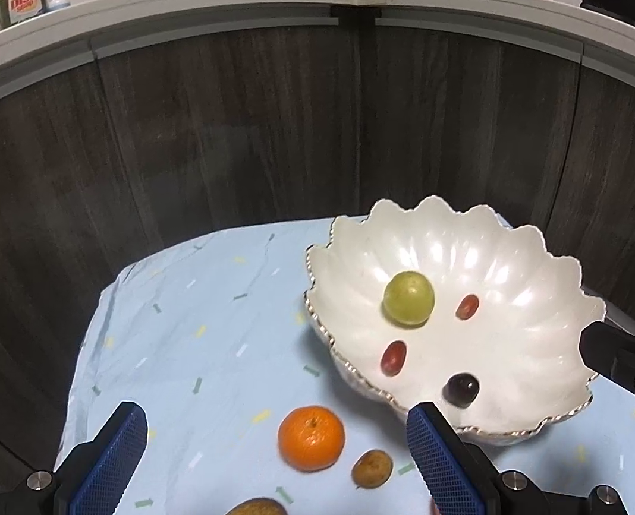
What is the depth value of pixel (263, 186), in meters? about 0.58 m
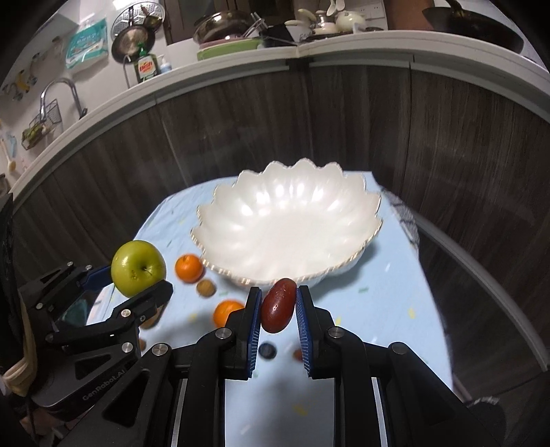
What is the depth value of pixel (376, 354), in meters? about 0.06 m
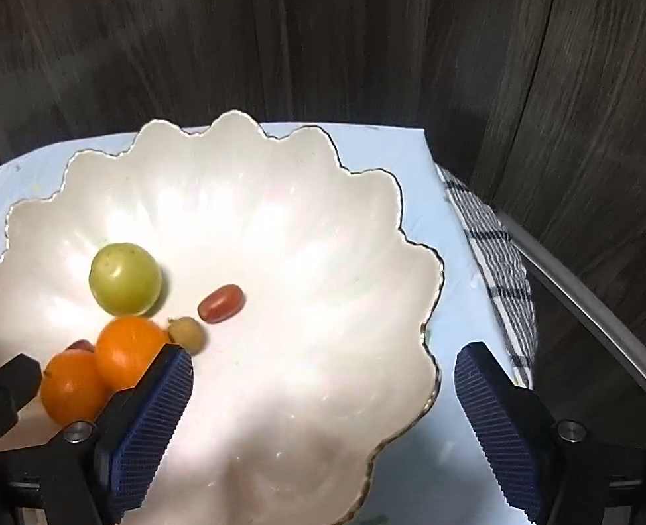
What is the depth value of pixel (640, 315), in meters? about 0.26 m
